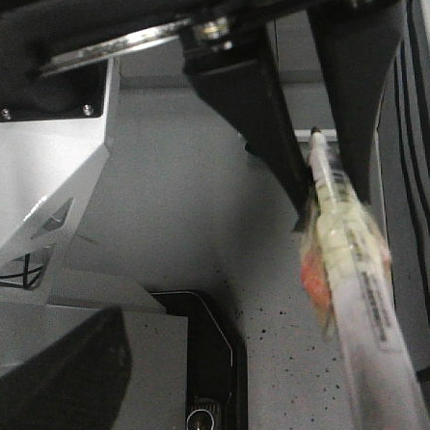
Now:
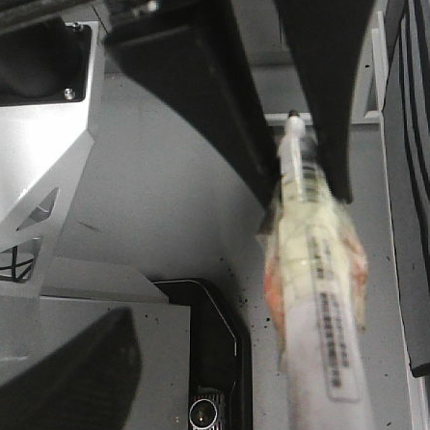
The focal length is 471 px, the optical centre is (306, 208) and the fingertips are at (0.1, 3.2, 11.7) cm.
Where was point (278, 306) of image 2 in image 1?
[320, 287]
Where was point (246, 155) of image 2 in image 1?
[287, 164]
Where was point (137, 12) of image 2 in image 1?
[216, 48]
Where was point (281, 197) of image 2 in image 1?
[316, 198]
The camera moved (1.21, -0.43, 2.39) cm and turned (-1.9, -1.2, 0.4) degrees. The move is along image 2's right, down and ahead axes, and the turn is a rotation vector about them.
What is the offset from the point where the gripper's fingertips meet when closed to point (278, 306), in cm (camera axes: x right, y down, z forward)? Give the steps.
Match in image 1: (320, 287)
Lens distortion: small
Corrected for the turn = (320, 287) rotated by (1.9, 1.2, -0.4) degrees = (330, 271)
Disparity in x = 330 - 278 = 52 px
Pixels from centre = 330 - 306 = 24 px
Depth = (focal length × move right - pixels from centre × move ahead) / disparity = (471 × 1.21 - 24 × 2.39) / 52 = (569.91 - 57.36) / 52 = 512.55 / 52 = 9.9 cm
Right of the camera = (x - centre x) × depth / focal length = (278 - 306) × 9.9 / 471 = -0.6 cm
Down from the camera = (y - centre y) × depth / focal length = (306 - 208) × 9.9 / 471 = 2.1 cm
From the fingertips = (right, down, depth) - fingertips = (-0.6, 2.1, 9.9) - (0.1, 3.2, 11.7) = (-0.7, -1.1, -1.8) cm
Would closing now pinch that exact spot? maybe
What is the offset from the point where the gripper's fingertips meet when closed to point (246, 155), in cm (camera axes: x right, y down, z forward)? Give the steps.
Match in image 1: (287, 164)
Lens distortion: small
Corrected for the turn = (287, 164) rotated by (1.9, 1.2, -0.4) degrees = (296, 148)
Disparity in x = 296 - 246 = 50 px
Pixels from centre = 296 - 306 = -10 px
Depth = (focal length × move right - pixels from centre × move ahead) / disparity = (471 × 1.21 - (-10) × 2.39) / 50 = (569.91 - (-23.9)) / 50 = 593.81 / 50 = 11.9 cm
Right of the camera = (x - centre x) × depth / focal length = (246 - 306) × 11.9 / 471 = -1.5 cm
Down from the camera = (y - centre y) × depth / focal length = (155 - 208) × 11.9 / 471 = -1.3 cm
From the fingertips = (right, down, depth) - fingertips = (-1.5, -1.3, 11.9) - (0.1, 3.2, 11.7) = (-1.6, -4.5, 0.2) cm
Would closing now pinch that exact spot? no
